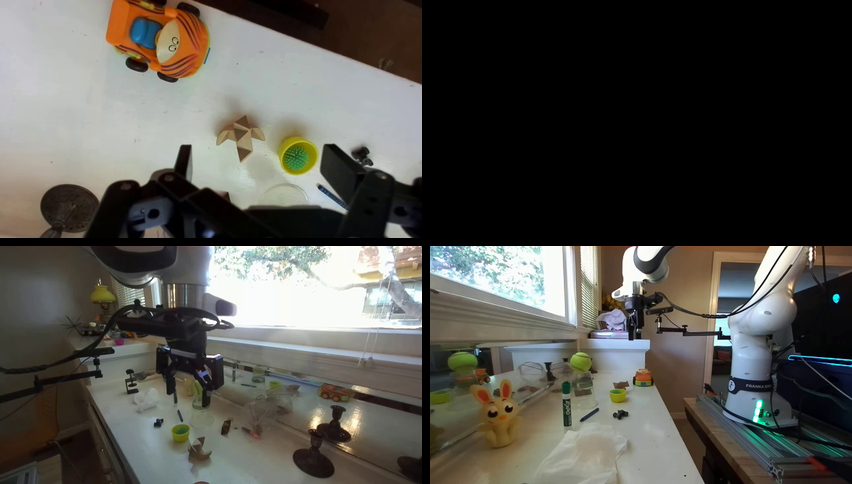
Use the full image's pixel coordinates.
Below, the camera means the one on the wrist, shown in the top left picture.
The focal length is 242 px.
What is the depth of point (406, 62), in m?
1.177
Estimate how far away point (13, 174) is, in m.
0.373
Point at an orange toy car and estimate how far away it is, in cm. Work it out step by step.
Location: (189, 39)
Endpoints: (106, 33), (209, 46)
Size in pixels = sqrt((209 - 106)^2 + (46 - 33)^2) = 104 px
Real size: about 11.6 cm
Distance = focal length * real size / size in pixels = 242 * 11.6 / 104 = 27.0 cm
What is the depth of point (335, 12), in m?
1.067
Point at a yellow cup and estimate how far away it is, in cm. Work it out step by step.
Location: (283, 155)
Endpoints: (279, 160), (317, 150)
Size in pixels = sqrt((317 - 279)^2 + (160 - 150)^2) = 39 px
Real size: about 5.6 cm
Distance = focal length * real size / size in pixels = 242 * 5.6 / 39 = 34.7 cm
